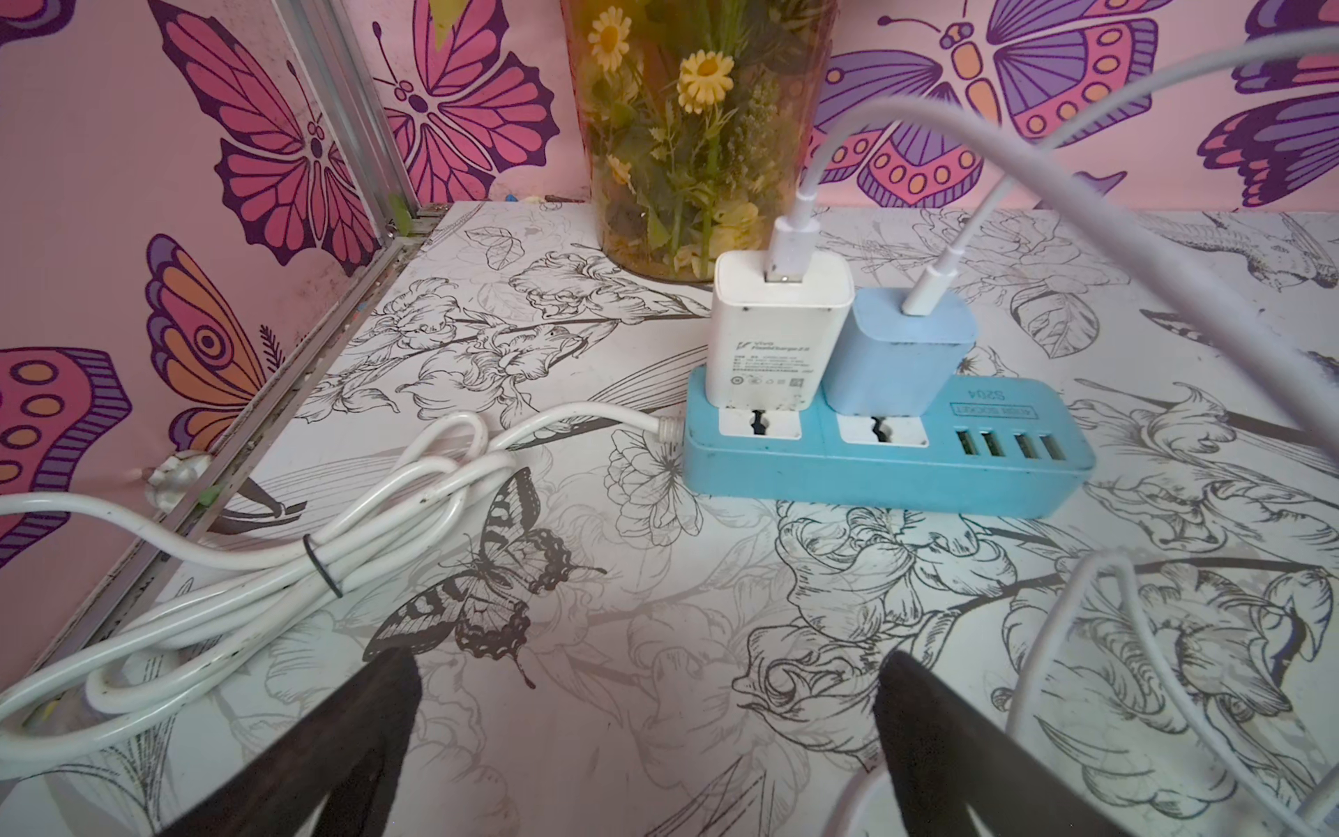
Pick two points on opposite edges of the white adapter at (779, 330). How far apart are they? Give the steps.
True span ≈ 4.6 cm
Opposite edges: (710, 325), (838, 336)
Apparent span = √((838 - 710)² + (336 - 325)²) = 128 px
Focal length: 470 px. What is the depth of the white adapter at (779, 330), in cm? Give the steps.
Depth = focal length × true span / apparent span = 470 × 4.6 / 128 = 16.9 cm
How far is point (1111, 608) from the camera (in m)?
0.173
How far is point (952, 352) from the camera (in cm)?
17.1
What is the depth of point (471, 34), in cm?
35.9
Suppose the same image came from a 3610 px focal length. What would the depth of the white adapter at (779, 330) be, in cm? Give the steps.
Depth = focal length × true span / apparent span = 3610 × 4.6 / 128 = 129.7 cm
